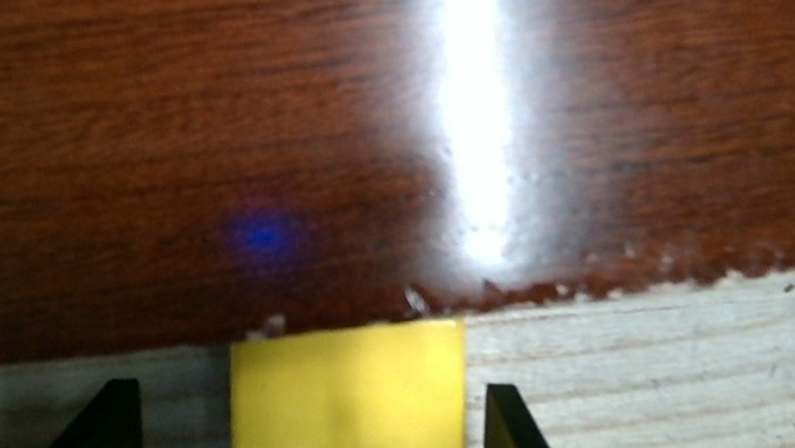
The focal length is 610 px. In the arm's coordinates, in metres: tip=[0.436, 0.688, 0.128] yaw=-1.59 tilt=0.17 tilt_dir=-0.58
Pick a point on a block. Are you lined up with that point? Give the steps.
Block: pixel (346, 434)
Where the gripper would land: (319, 400)
Gap right in the picture ≈ 0.005 m
Gap up in the picture ≈ 0.006 m (as if seen from straight overhead; perspective puts the point's pixel below the landing spot)
Picture right, in the arm's axes = (cos(yaw), sin(yaw)) = (cos(-1.59), sin(-1.59)) = (-0.019, -1.000)
Picture up, in the arm's axes = (-sin(yaw), cos(yaw)) = (1.000, -0.019)
Move = gap right × picture right + gap up × picture up = 0.005 × (-0.019, -1.000) + 0.006 × (1.000, -0.019) = (0.006, -0.005) m
New position = tip + move = (0.436, 0.688) + (0.006, -0.005) = (0.442, 0.683) m
Distance to move = √(0.006² + (-0.005)²) = 0.008 m
Lined up (within 0.02 m)? 0.008 < 0.02, so yes
